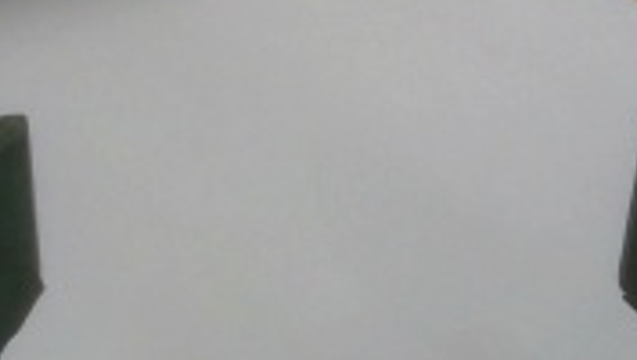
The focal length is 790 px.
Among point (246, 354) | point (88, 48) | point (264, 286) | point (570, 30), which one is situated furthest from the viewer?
point (570, 30)

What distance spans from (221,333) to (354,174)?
0.093m

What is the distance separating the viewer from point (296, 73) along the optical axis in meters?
0.358

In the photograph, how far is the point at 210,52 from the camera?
365 mm

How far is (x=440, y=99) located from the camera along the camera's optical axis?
1.167 feet

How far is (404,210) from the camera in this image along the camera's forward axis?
0.296 m

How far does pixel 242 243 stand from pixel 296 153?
0.056 metres

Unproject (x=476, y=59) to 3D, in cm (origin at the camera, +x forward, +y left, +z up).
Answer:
(38.8, -7.7, 6.0)

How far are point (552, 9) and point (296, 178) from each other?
21.6 cm

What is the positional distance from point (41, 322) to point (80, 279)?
0.020 meters

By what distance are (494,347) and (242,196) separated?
0.333 ft

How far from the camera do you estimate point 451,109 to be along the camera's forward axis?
1.148 ft

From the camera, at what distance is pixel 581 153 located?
0.337 metres

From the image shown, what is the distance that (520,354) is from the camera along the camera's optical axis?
0.824 ft

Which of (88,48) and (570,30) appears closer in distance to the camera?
(88,48)

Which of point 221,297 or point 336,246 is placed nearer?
point 221,297

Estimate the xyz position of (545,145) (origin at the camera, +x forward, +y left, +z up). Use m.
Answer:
(0.337, -0.094, 0.015)

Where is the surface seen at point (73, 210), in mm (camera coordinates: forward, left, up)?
(274, 87, -11)

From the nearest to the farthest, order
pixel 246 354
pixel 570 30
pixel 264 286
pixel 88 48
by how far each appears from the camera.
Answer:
pixel 246 354
pixel 264 286
pixel 88 48
pixel 570 30

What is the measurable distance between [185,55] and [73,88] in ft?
0.184

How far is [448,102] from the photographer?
355 millimetres

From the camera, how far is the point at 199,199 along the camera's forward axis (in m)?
0.287
